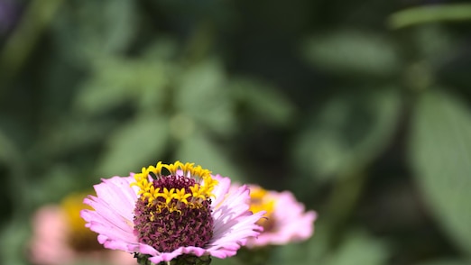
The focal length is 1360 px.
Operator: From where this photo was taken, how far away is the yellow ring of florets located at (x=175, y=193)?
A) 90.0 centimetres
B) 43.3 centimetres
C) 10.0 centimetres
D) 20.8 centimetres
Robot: B)
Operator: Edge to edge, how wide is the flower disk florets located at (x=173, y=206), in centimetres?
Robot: 2.4 centimetres
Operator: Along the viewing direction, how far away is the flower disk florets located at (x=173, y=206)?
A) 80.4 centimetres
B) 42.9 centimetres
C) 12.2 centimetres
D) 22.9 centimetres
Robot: B)
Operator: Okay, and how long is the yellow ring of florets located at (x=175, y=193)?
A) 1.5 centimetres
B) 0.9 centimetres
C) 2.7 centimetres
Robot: C)
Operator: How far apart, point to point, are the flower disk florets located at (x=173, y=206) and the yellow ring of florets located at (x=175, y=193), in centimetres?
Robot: 0.6 centimetres
